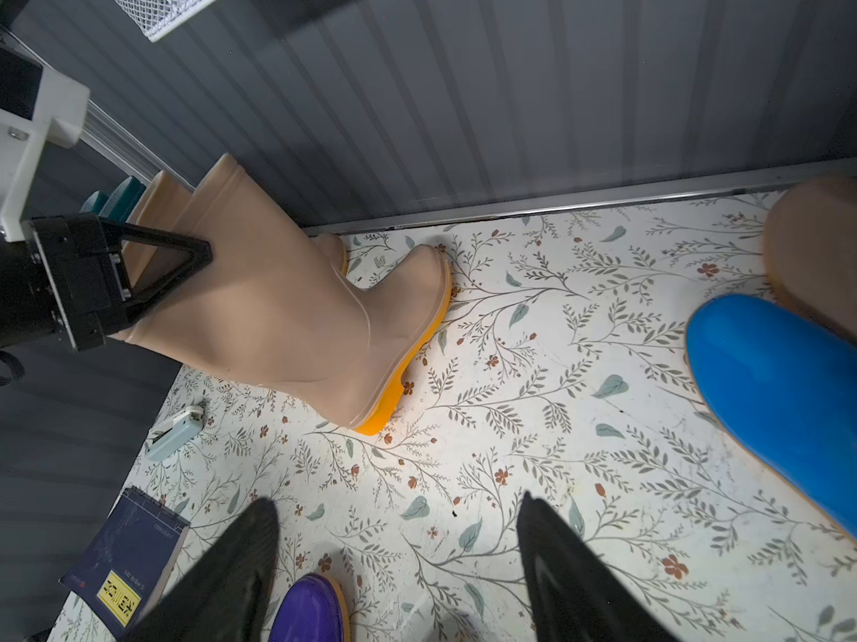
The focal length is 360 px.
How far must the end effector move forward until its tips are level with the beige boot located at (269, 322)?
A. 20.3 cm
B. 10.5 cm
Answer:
A
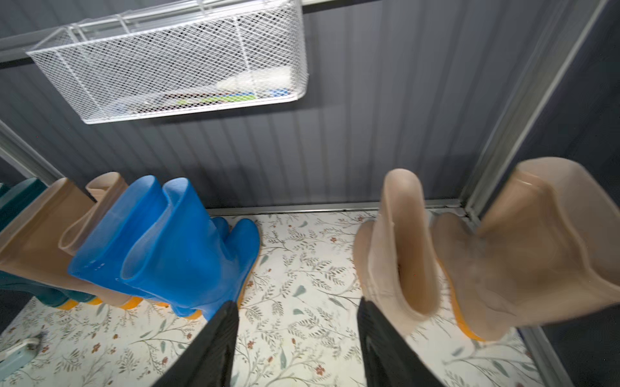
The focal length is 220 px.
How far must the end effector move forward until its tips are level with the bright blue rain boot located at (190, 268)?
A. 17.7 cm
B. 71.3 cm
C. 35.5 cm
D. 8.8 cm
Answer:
A
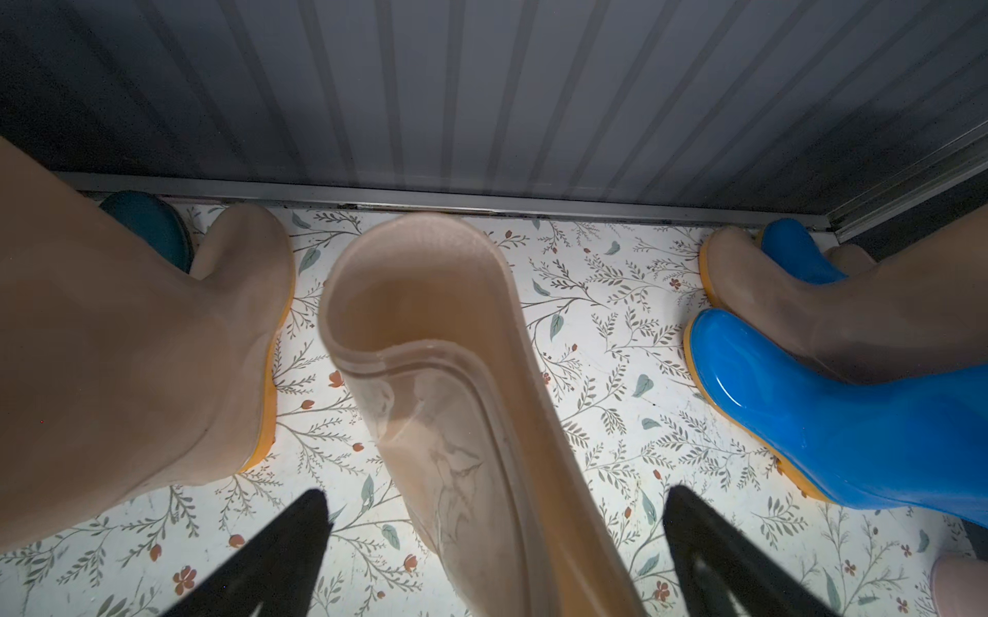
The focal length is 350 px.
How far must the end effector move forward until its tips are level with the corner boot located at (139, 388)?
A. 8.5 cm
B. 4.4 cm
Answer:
A
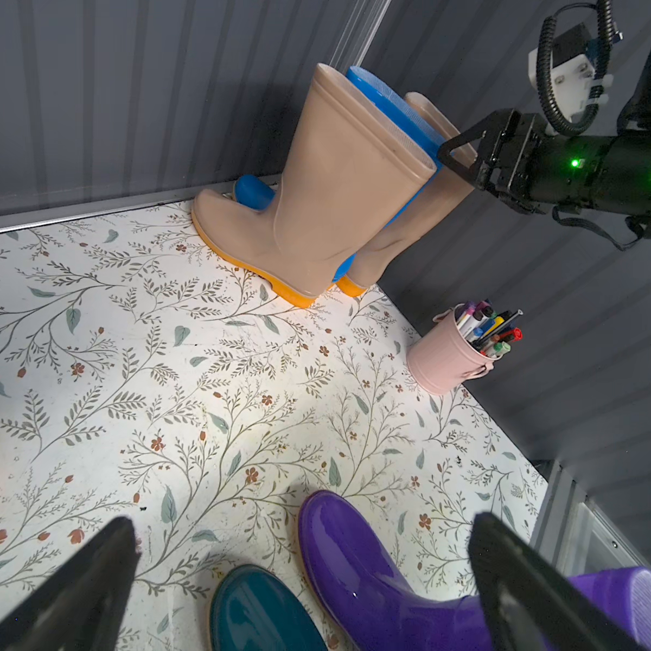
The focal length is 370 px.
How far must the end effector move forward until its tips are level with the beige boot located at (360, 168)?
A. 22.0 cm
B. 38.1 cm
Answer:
B
